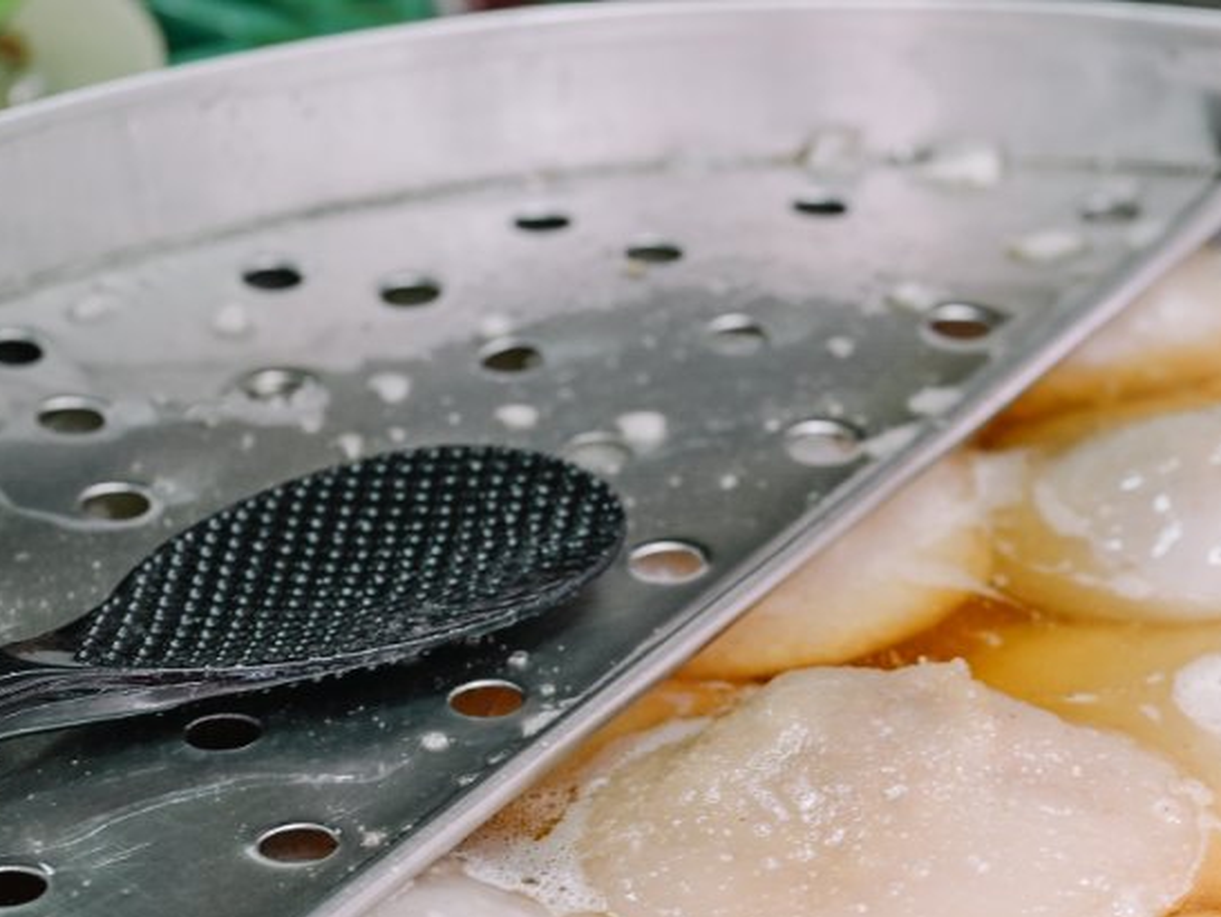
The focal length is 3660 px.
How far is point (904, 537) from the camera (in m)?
0.617
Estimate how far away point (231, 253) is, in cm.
66.5
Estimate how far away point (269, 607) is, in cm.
54.5
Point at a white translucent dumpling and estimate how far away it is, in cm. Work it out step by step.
Pixel: (891, 842)
Edges: (584, 842), (1197, 835)
Span in pixels = √((1197 - 584)² + (842 - 835)²) = 613 px
Actual span ≈ 9.0 cm
Distance from the camera = focal length × actual span / span in pixels = 3660 × 9.0 / 613 = 53.7 cm
